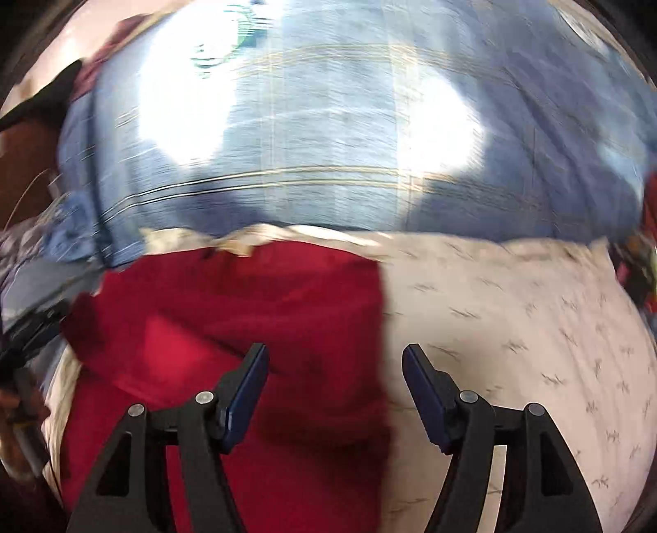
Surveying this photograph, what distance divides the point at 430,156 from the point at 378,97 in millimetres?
89

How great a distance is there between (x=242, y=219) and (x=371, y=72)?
246 mm

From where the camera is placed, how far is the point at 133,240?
13.86 inches

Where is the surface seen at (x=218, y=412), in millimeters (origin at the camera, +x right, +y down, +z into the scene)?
(-32, 39, 61)

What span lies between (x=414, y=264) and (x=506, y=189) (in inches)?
5.99

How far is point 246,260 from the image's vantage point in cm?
27.5

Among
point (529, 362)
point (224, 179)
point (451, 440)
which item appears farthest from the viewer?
point (224, 179)

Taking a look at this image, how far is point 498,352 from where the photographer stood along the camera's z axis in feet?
0.541

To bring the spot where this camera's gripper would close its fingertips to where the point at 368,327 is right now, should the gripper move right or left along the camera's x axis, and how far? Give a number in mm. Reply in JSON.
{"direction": "right", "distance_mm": 28}

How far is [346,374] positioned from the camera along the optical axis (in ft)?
0.528

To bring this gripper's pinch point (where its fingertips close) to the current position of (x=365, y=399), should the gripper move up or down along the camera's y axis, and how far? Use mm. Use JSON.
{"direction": "down", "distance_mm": 40}

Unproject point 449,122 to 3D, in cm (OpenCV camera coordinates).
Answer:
(13.1, -17.3, 21.8)

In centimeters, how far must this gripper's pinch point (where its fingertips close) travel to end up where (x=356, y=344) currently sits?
5.4

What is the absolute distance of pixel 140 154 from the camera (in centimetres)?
28.2

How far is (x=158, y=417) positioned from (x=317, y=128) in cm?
29.2

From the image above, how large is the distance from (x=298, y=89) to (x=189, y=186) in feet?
0.645

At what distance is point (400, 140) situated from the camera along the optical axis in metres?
0.241

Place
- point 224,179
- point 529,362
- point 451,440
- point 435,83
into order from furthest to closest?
point 224,179
point 435,83
point 529,362
point 451,440

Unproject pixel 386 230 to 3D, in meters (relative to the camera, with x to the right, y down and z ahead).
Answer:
(0.068, -0.060, 0.302)

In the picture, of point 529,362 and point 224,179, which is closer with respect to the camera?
point 529,362

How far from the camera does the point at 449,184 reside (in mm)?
253

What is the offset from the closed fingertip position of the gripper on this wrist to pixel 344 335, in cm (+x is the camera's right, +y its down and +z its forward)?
(0.9, 0.6, 5.8)

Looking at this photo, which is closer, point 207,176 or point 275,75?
point 275,75

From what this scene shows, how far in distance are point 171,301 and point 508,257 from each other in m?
0.385

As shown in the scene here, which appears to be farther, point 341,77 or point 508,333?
point 341,77

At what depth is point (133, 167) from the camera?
29.1cm

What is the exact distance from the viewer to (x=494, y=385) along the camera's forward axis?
145mm
